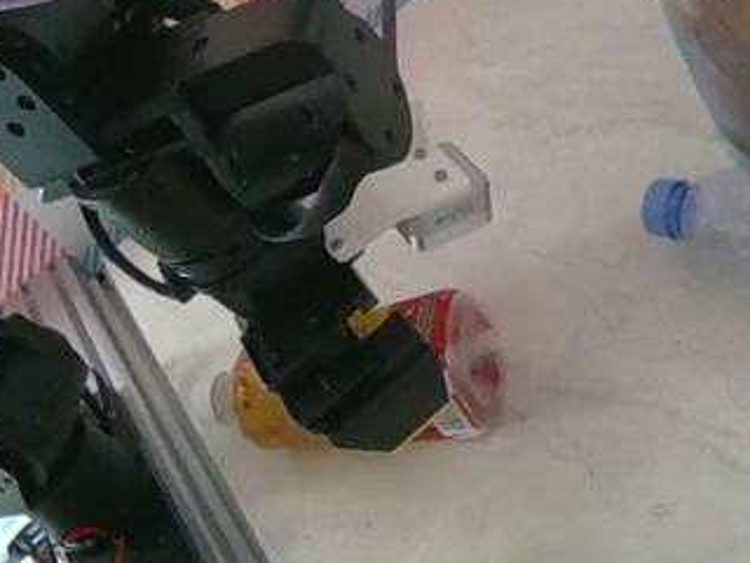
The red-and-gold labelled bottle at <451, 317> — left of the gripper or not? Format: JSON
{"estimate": false}
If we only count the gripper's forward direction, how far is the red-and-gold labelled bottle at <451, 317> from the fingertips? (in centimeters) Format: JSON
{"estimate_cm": 31.7}
